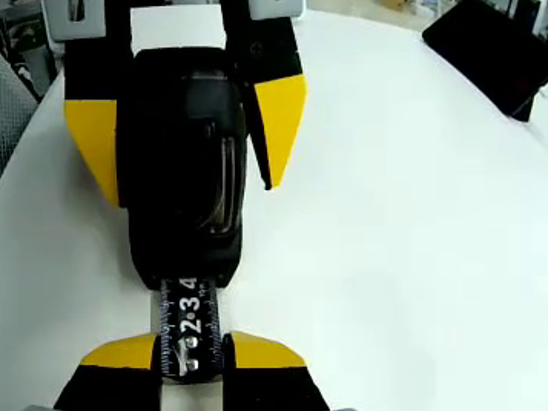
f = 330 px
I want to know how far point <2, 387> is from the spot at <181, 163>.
13.2 centimeters
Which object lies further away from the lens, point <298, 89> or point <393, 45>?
point <393, 45>
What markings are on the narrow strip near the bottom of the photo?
It has white numbers, including 2, 3 and 4, and small white tick marks along its edges.
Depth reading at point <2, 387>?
9.1 centimeters
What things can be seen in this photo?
There are black and yellow gripper fingers, a tape measure, a white table, a dark flat object at the top right and some background clutter.
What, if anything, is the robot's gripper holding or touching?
The gripper has its black and yellow fingers around a black tape measure and its pulled-out tape.
